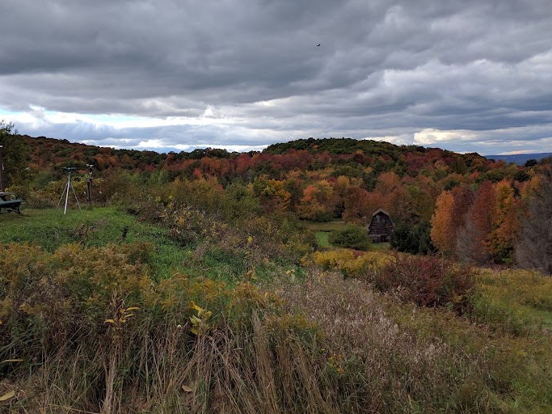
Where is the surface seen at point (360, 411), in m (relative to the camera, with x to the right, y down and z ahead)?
(0.72, 1.73, 4.01)

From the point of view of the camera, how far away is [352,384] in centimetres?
406

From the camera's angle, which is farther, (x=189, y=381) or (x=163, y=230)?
(x=163, y=230)

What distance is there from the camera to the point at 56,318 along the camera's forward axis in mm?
4367

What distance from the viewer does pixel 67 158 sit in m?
49.4

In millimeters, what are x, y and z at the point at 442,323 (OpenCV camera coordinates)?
(2108, 1465, 5880)

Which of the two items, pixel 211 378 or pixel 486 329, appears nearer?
pixel 211 378

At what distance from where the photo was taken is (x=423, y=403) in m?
4.09

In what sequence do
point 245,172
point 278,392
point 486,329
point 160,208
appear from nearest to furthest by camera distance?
point 278,392
point 486,329
point 160,208
point 245,172

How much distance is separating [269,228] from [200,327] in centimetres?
903

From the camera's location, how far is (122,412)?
3.94 m

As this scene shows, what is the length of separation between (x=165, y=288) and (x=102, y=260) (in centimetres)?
82

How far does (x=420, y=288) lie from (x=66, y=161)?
41.1 meters

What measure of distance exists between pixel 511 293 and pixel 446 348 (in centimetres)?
956

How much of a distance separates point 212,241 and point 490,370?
6.72 metres

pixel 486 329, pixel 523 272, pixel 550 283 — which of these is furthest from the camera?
pixel 523 272

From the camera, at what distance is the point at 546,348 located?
6929mm

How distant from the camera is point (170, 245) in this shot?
986cm

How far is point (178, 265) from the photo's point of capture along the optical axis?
778 cm

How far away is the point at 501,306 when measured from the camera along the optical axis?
8.52m

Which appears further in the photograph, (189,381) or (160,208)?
(160,208)

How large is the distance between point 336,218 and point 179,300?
6423cm

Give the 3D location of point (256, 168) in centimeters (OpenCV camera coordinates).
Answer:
(-309, -625, 7584)
